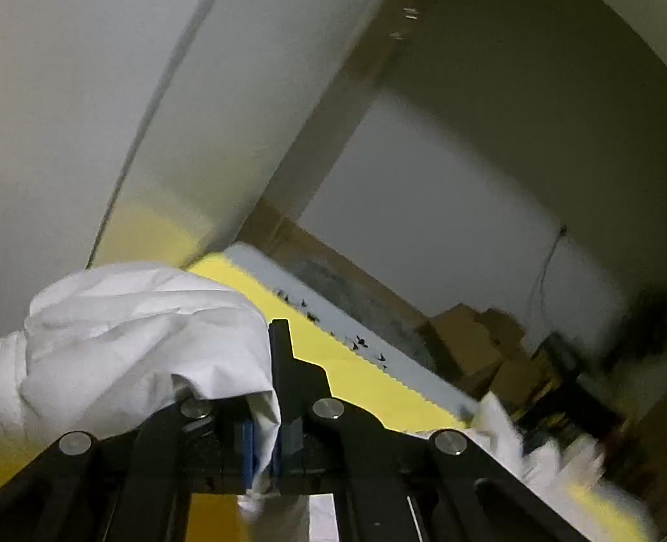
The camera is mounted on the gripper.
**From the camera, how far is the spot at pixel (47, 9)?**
Roughly 15.1cm from the viewpoint.

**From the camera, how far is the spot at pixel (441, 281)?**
Roughly 178.1cm from the viewpoint.

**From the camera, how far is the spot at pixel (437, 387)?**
Roughly 65.1cm from the viewpoint.

